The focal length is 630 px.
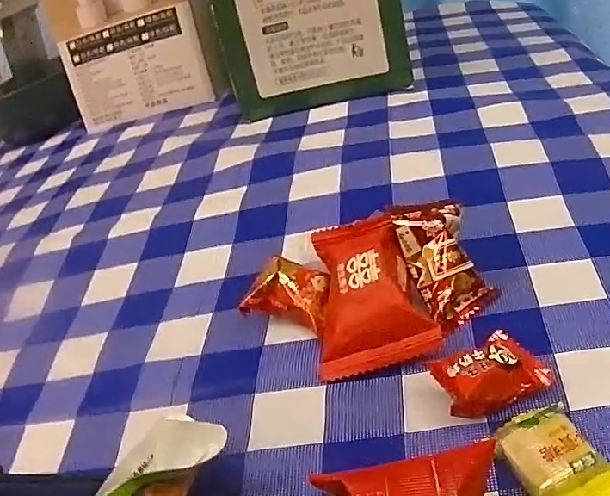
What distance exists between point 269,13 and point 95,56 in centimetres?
19.7

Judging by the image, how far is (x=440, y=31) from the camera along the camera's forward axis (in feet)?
1.933

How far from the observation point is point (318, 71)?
17.89 inches

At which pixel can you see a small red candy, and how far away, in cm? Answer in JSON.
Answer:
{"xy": [489, 372], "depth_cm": 19.8}

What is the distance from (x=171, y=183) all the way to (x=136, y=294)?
11.6 centimetres

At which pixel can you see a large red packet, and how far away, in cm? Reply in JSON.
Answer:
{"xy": [369, 303], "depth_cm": 23.6}

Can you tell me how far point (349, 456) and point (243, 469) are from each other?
0.124 ft

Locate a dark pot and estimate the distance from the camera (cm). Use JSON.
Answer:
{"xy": [21, 62], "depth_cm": 61.4}

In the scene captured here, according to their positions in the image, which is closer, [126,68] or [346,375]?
[346,375]

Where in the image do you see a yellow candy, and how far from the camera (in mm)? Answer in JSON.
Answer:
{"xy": [558, 467], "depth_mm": 169}

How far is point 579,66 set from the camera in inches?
17.23

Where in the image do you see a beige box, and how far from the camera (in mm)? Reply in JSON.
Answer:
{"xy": [132, 19], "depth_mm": 520}

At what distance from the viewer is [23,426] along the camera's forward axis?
0.264 meters

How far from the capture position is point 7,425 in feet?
0.878

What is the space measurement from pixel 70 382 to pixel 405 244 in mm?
163

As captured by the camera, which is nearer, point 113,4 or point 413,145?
point 413,145

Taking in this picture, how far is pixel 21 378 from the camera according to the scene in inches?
11.59

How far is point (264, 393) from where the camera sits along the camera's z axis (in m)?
0.241

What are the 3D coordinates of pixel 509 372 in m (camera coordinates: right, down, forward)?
(0.067, 0.040, 0.200)

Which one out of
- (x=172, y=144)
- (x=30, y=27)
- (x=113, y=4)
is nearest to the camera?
(x=172, y=144)

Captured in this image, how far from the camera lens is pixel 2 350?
32.0 centimetres

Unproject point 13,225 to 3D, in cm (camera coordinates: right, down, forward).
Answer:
(-21.9, -2.6, 45.0)
